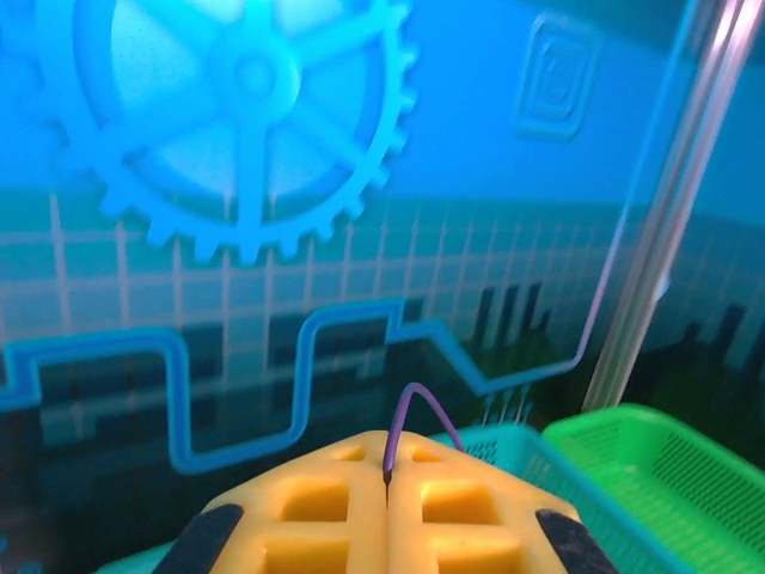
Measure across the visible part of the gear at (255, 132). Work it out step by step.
Real span: about 25.5 cm
Opposite edges: (66, 132), (401, 132)
Span in pixels = 401 - 66 = 335 px
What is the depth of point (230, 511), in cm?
6.2
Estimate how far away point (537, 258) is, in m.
0.591
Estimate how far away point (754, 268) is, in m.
0.605
